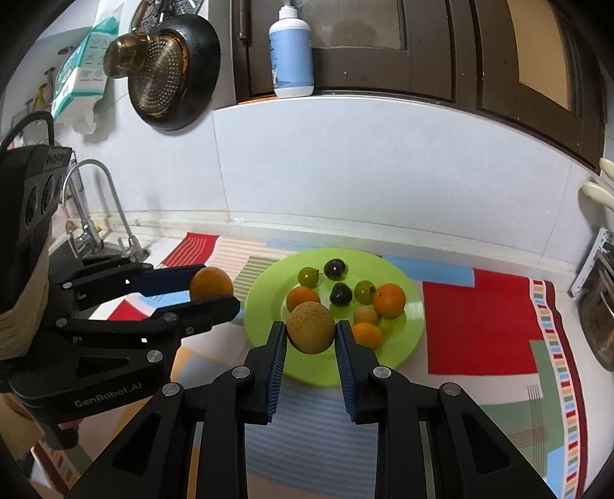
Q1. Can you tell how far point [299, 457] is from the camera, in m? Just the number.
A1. 0.15

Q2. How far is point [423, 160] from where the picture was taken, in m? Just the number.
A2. 0.27

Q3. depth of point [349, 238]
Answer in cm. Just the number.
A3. 35

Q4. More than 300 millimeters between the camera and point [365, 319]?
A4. No.

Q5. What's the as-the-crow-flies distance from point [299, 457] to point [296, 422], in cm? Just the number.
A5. 4

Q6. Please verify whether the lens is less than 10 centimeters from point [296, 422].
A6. No.

